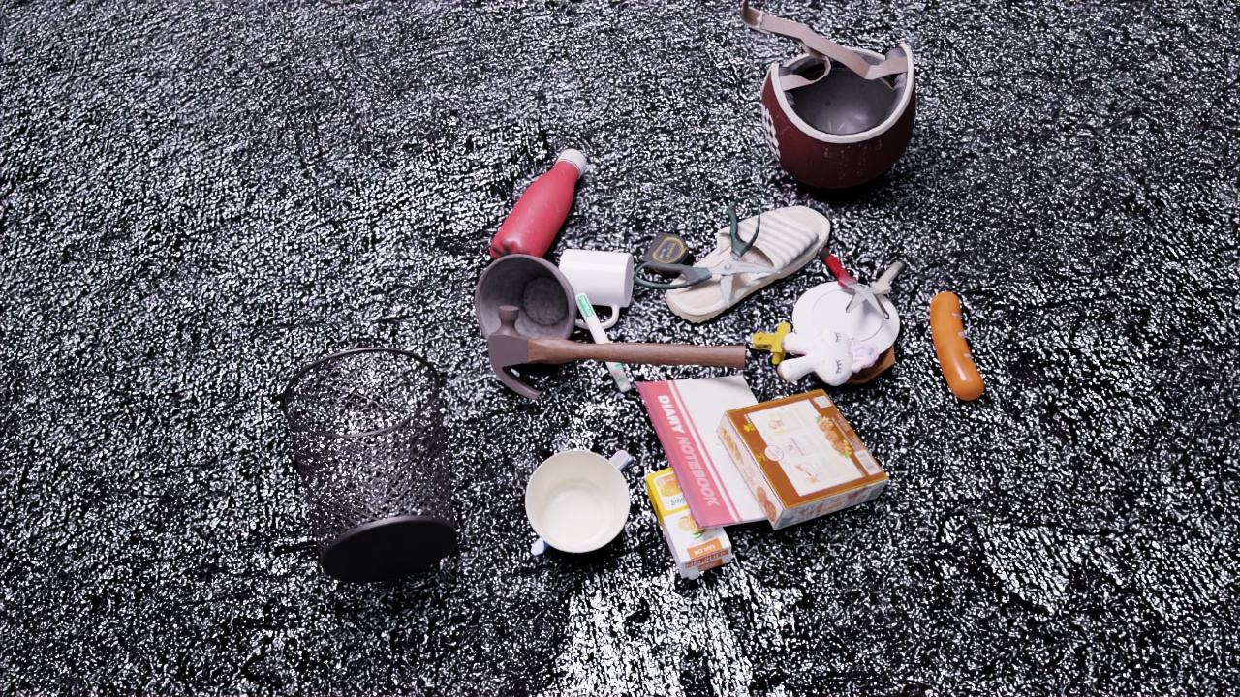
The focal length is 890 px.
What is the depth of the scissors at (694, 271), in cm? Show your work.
Edges: (650, 288), (760, 214)
True size across the line of sight ≈ 18.3 cm
Size in pixels = √((760 − 650)² + (288 − 214)²) = 133 px
Depth = focal length × true size / size in pixels = 890 × 18.3 / 133 = 122.5 cm
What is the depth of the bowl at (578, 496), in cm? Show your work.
Edges: (524, 502), (630, 502)
True size across the line of sight ≈ 11.9 cm
Size in pixels = 630 − 524 = 106 px
Depth = focal length × true size / size in pixels = 890 × 11.9 / 106 = 99.9 cm
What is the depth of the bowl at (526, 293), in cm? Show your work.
Edges: (474, 298), (574, 298)
True size across the line of sight ≈ 13.4 cm
Size in pixels = 574 − 474 = 100 px
Depth = focal length × true size / size in pixels = 890 × 13.4 / 100 = 119.3 cm
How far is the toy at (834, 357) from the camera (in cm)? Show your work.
Edges: (781, 343), (881, 352)
True size across the line of sight ≈ 12.3 cm
Size in pixels = √((881 − 781)² + (352 − 343)²) = 100 px
Depth = focal length × true size / size in pixels = 890 × 12.3 / 100 = 109.5 cm
